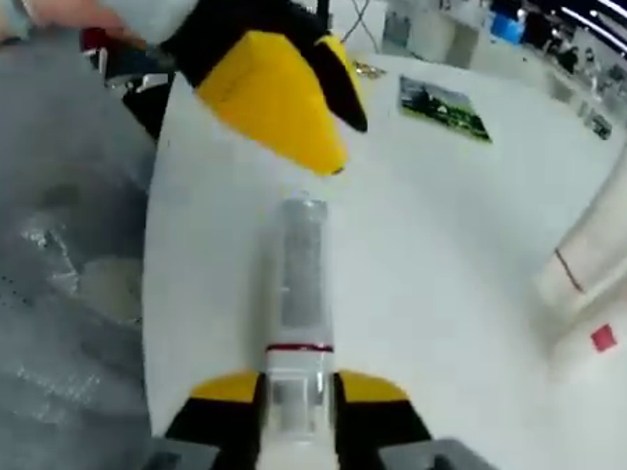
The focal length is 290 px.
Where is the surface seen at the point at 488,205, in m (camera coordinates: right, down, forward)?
(0.156, -0.027, 0.224)

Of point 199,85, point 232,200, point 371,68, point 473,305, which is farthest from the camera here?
point 371,68

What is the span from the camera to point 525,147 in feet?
1.056

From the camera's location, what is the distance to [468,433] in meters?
0.112

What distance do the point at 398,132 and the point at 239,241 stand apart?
0.659 feet

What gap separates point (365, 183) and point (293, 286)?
0.122 meters

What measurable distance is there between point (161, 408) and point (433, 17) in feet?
12.629

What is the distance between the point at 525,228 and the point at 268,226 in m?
0.224

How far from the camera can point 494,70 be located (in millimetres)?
2044

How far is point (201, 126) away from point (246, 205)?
12.2 cm

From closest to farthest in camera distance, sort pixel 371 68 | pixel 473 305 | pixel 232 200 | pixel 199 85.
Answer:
pixel 199 85
pixel 473 305
pixel 232 200
pixel 371 68

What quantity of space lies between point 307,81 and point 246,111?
19 mm

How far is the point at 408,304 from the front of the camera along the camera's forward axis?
159 millimetres

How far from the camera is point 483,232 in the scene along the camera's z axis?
0.203m

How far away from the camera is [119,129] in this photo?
0.666ft

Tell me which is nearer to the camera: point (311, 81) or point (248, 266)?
point (311, 81)

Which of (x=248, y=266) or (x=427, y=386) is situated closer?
(x=427, y=386)

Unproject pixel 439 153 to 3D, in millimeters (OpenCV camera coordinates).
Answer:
(126, -82, 264)

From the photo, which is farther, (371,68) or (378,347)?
(371,68)

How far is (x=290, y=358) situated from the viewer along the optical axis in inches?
4.19

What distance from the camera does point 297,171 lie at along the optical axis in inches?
8.68

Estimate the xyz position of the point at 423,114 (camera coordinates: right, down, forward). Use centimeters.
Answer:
(13.4, -14.6, 31.3)

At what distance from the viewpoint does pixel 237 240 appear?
0.574ft
